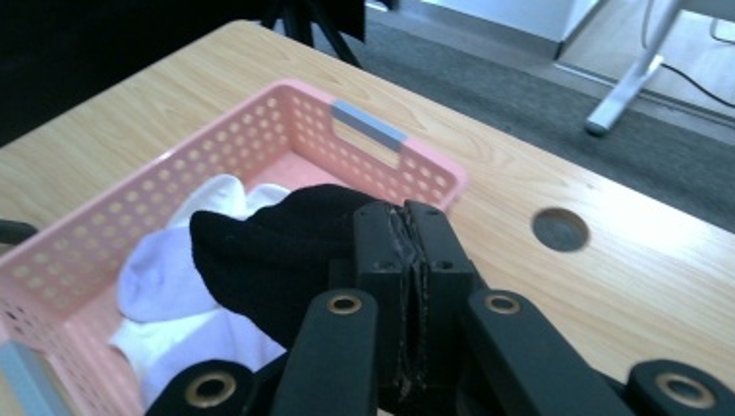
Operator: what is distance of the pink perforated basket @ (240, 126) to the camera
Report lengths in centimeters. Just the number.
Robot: 38.5
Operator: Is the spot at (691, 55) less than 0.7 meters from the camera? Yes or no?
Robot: No.
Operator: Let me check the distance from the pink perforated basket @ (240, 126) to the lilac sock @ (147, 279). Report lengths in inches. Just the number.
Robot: 6.2
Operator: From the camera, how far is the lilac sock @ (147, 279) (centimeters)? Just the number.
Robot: 35.2
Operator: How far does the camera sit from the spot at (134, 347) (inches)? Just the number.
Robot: 12.4
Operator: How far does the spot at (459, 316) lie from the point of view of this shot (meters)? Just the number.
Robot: 0.077
